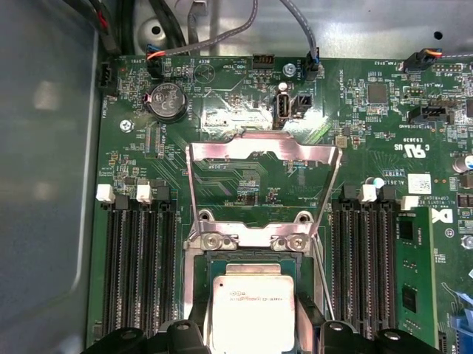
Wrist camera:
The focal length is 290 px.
Query: I'd like to know the width of the white sticker located at (419,184). [centimetres]
Result: 1.3cm.
Query: Tell me how far into the scene the white sticker located at (419,184) sits, measured from the camera.
[A] 16.6cm
[B] 8.7cm
Result: A
Query: Could you estimate how far the green circuit board located at (363,99) is from the camera?
[A] 8.7cm
[B] 17.1cm
Result: B
Query: Could you work out the distance between the green circuit board located at (363,99) and the white sticker located at (419,184)?
[A] 9.5cm
[B] 5.9cm
[C] 3.6cm
Result: B
